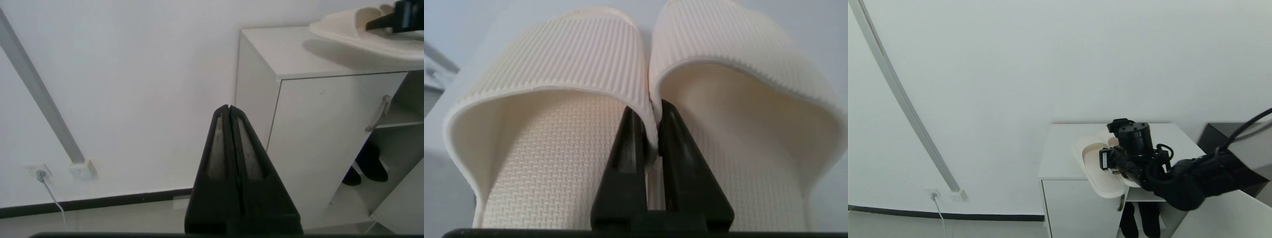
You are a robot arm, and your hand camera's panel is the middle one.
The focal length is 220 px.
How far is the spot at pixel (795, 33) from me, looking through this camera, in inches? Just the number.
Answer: 8.6
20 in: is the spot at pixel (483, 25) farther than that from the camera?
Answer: nope
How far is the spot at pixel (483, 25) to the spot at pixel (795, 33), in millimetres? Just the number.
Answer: 388
